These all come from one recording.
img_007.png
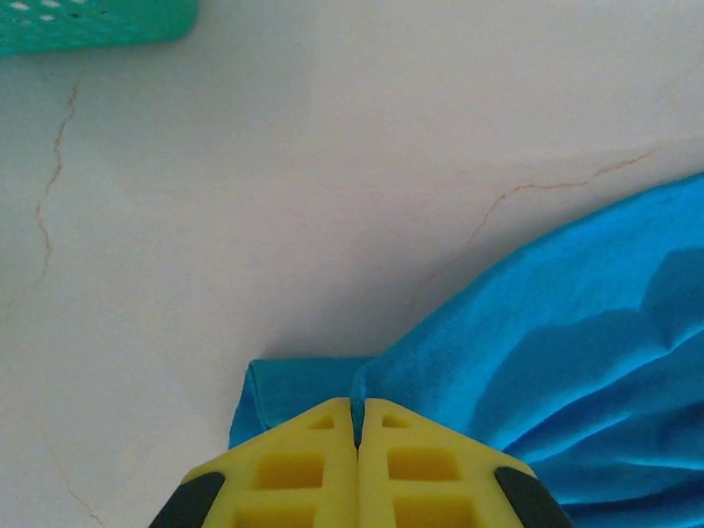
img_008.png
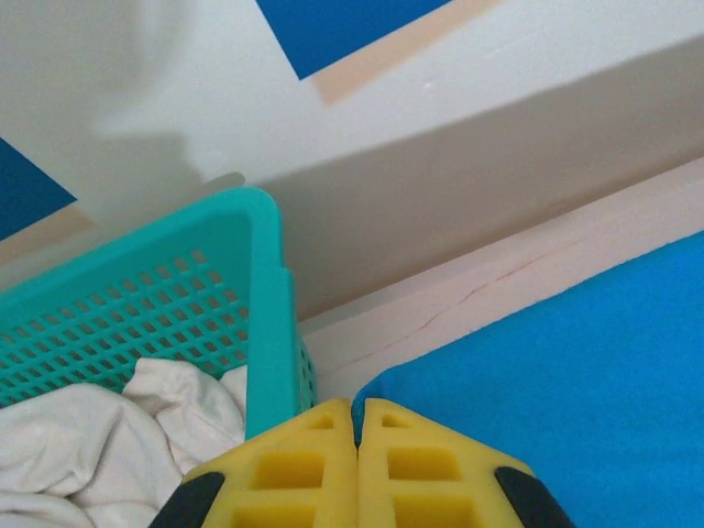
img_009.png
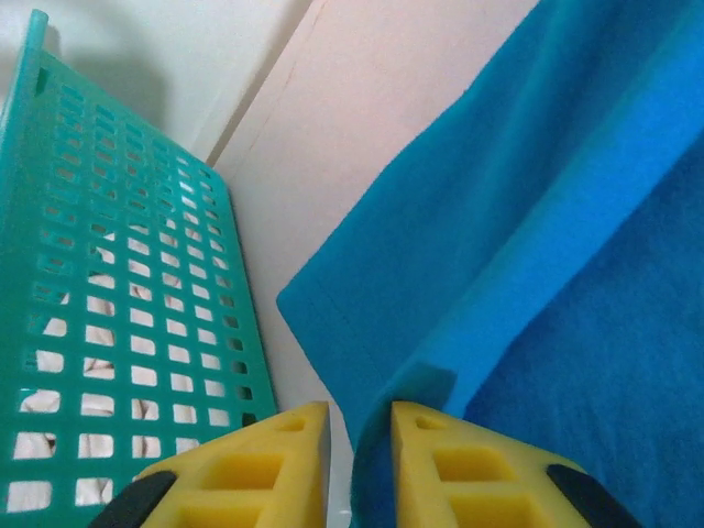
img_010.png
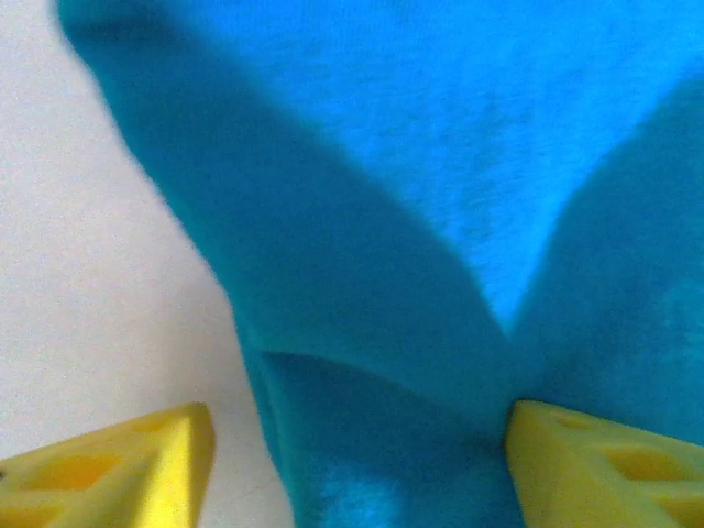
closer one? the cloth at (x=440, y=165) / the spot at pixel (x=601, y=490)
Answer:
The spot at pixel (x=601, y=490)
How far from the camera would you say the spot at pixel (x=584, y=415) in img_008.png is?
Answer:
16.8 cm
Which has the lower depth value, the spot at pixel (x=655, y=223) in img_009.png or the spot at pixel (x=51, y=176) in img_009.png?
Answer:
The spot at pixel (x=655, y=223) in img_009.png
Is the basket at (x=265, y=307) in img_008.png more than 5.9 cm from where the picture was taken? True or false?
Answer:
True
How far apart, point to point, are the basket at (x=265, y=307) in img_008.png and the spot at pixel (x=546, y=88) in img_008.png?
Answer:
16.5 cm
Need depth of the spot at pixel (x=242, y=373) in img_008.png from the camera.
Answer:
24.6 cm
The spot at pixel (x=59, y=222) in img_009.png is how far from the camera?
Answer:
12.9 cm
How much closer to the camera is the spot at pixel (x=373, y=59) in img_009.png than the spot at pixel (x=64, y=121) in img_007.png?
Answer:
3.1 cm
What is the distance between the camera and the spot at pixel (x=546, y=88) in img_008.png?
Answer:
20.3 cm
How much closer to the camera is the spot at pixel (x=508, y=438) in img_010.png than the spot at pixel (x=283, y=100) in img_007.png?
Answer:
10.6 cm
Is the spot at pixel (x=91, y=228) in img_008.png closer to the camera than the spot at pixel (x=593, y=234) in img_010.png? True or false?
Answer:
False
